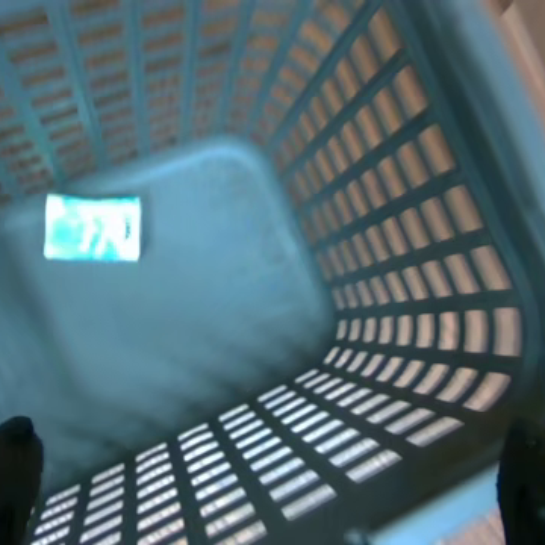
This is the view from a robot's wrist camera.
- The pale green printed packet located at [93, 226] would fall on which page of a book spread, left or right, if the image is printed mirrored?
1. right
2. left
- 1
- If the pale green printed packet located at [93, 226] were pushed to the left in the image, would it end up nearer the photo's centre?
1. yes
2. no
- 2
